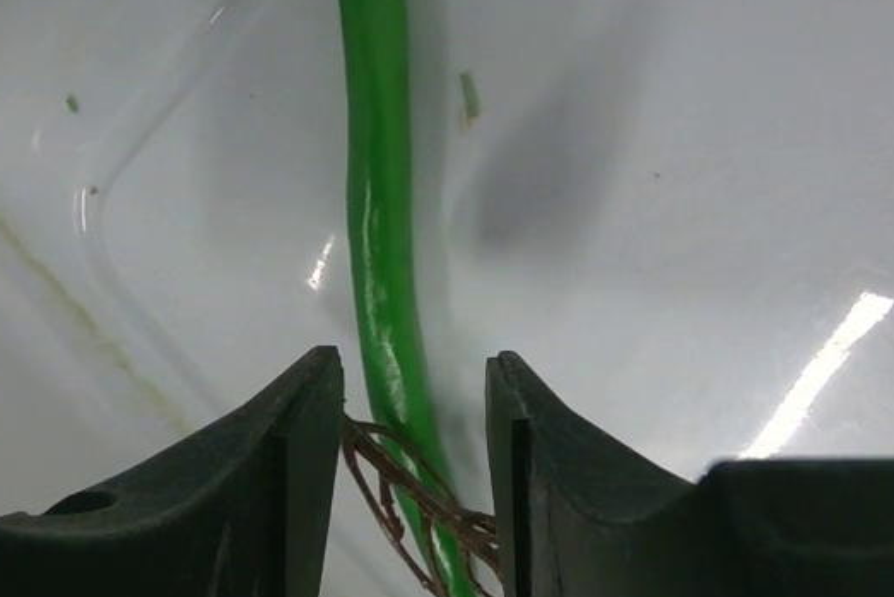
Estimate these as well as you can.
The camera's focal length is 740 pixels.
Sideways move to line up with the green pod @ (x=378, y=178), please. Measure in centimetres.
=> Left 0.8 centimetres.
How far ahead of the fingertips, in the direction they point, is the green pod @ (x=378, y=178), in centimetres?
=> 3.9 centimetres.
